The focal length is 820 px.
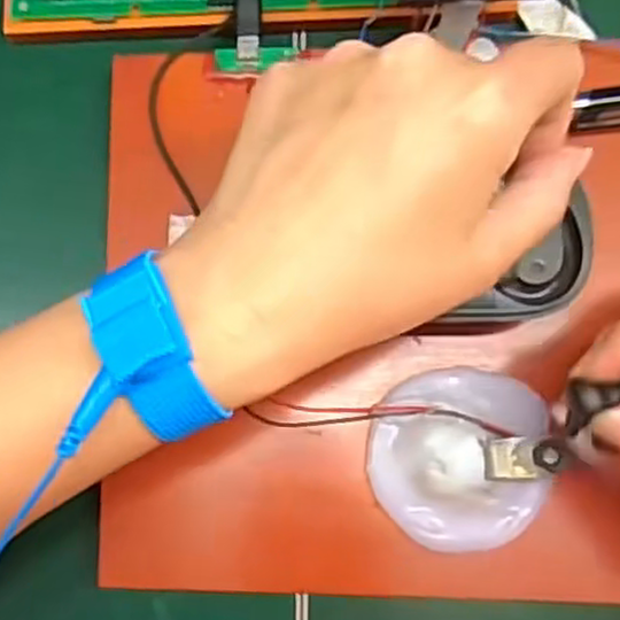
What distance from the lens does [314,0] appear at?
325 millimetres

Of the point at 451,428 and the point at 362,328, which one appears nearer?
the point at 362,328

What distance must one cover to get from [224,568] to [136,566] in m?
0.033

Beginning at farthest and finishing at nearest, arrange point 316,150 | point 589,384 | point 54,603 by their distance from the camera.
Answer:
point 54,603, point 589,384, point 316,150

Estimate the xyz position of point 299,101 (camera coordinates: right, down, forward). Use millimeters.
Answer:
(-4, -57, 231)

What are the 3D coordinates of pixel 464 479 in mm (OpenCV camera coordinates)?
(51, 57, 285)

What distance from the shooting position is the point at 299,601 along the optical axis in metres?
0.301

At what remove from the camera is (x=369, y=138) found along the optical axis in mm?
217

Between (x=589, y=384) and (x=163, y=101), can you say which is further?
(x=163, y=101)

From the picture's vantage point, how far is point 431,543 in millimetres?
291

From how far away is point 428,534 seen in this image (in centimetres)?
29.0

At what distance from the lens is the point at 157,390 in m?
0.211

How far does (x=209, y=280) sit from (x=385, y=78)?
0.069 m

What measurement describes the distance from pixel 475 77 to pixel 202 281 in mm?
85

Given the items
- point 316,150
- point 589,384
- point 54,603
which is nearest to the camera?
point 316,150

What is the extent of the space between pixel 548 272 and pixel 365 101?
97mm

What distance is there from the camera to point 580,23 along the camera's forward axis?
0.329 metres

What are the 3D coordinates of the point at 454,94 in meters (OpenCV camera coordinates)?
(0.035, -0.053, 0.215)

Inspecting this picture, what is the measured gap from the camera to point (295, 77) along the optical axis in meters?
0.236

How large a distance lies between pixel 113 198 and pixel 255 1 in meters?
0.091

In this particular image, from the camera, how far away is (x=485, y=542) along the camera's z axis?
0.958ft

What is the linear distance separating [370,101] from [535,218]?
6.5cm
